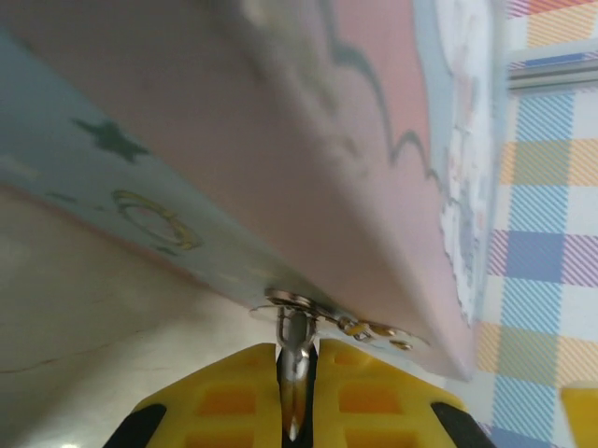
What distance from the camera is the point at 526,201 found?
68.0cm

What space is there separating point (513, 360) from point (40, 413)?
0.746 metres

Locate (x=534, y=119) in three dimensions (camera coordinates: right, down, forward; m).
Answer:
(0.464, -0.203, 0.698)

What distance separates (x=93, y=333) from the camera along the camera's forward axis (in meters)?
0.086

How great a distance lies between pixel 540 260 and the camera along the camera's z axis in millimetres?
652

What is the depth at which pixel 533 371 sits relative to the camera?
2.055 feet

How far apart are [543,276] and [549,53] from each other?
0.394m

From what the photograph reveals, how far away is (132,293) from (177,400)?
0.041 metres

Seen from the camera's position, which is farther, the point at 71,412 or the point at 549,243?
the point at 549,243

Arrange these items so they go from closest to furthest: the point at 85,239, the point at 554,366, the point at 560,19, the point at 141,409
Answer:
the point at 141,409
the point at 85,239
the point at 560,19
the point at 554,366

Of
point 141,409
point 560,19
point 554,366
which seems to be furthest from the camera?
point 554,366

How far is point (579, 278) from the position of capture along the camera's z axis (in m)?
0.619

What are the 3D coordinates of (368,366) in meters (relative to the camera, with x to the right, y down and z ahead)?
(0.015, 0.029, 0.075)

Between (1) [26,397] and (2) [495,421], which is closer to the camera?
(1) [26,397]

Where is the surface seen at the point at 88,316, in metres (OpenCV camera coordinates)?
(-0.048, 0.021, 0.085)

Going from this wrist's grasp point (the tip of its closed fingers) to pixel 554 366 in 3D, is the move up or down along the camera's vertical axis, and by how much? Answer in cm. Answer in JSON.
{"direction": "down", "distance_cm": 20.4}

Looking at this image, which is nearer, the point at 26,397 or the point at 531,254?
the point at 26,397

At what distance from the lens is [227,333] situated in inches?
5.03

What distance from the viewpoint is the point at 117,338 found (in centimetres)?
9.2

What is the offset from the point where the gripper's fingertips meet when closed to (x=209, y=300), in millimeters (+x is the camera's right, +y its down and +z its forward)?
(-28, -11, 26)

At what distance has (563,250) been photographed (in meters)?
0.638

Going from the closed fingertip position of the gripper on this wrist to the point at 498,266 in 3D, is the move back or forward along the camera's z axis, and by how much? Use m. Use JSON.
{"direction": "forward", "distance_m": 0.591}

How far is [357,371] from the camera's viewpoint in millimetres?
73

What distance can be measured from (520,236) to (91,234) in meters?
0.754

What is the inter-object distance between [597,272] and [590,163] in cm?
19.1

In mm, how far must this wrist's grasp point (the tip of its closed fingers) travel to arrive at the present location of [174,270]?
43

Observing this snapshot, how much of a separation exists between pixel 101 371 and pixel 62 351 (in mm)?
12
